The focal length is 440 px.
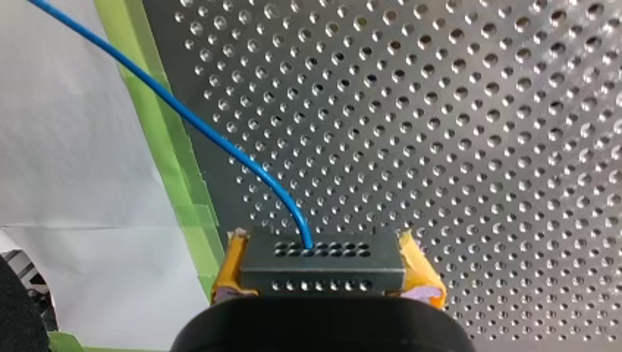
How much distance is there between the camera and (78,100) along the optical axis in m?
0.395

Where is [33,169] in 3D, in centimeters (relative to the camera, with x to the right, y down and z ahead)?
(-29.5, -2.0, 46.7)

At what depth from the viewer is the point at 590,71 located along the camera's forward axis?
0.944ft

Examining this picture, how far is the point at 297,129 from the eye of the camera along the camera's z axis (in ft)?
1.162

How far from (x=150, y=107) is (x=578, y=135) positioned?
1.083ft

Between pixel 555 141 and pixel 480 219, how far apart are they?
0.275ft

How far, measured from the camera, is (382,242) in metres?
0.120

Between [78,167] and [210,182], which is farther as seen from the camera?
[78,167]

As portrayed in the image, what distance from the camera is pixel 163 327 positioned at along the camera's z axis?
1.793ft

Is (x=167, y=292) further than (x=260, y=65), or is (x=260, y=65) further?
(x=167, y=292)

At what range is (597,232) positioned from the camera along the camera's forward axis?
1.139 ft

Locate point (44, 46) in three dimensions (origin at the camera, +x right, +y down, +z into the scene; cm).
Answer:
(-22.5, -11.9, 37.1)

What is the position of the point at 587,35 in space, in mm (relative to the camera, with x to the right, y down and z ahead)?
(171, -95, 275)

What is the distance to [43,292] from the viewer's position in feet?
2.020

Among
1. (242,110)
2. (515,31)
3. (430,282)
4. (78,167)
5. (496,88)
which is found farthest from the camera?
(78,167)

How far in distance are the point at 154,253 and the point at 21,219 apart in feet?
0.613

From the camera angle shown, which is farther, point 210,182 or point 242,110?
point 210,182

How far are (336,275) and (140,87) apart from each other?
1.032ft

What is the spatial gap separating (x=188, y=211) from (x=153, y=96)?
0.117 m

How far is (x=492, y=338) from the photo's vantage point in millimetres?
430

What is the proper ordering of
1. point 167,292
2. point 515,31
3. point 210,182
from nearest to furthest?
point 515,31 → point 210,182 → point 167,292

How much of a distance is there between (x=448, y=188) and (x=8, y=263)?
22.24 inches

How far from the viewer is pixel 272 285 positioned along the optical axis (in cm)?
11.2
